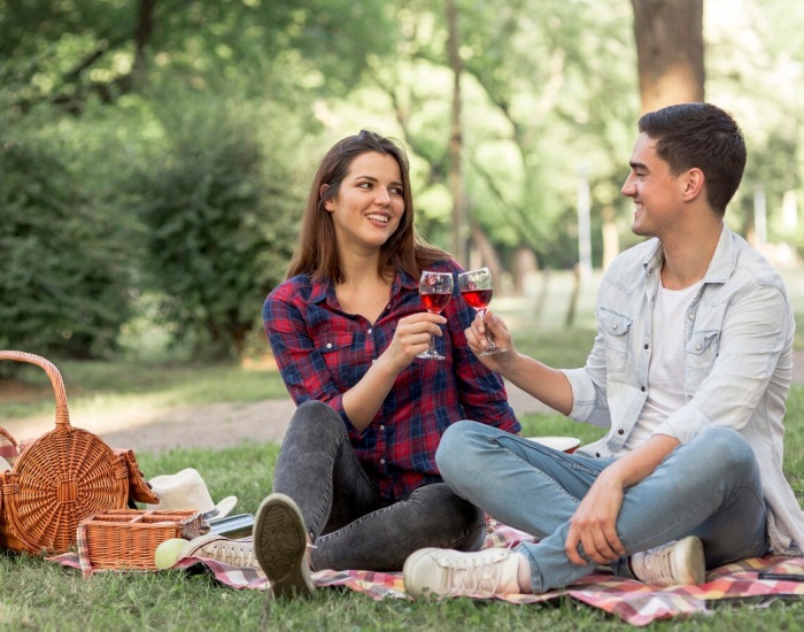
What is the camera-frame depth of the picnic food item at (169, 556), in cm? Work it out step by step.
Opposite edges: (180, 538), (158, 570)
True size across the view ≈ 14.4 cm
Apparent size = √((180 - 158)² + (570 - 538)²) = 39 px
Focal length ≈ 1090 px
Depth = focal length · true size / apparent size = 1090 · 14.4 / 39 = 402.5 cm
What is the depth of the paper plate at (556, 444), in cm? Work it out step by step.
Opposite edges: (526, 438), (580, 441)
True size across the view ≈ 24.8 cm
Apparent size = √((580 - 526)² + (441 - 438)²) = 54 px
Depth = focal length · true size / apparent size = 1090 · 24.8 / 54 = 500.6 cm
